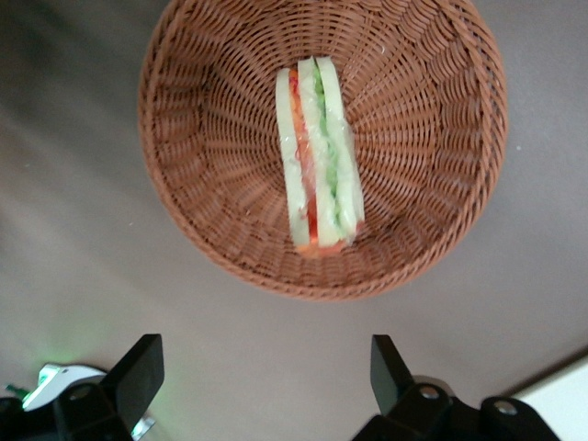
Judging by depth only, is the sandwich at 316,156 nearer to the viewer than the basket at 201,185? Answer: Yes.
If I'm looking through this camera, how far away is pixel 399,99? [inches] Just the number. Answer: 11.6
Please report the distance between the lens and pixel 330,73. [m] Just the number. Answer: 0.272
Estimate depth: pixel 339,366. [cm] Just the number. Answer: 45.7
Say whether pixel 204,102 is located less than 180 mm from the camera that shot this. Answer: No.
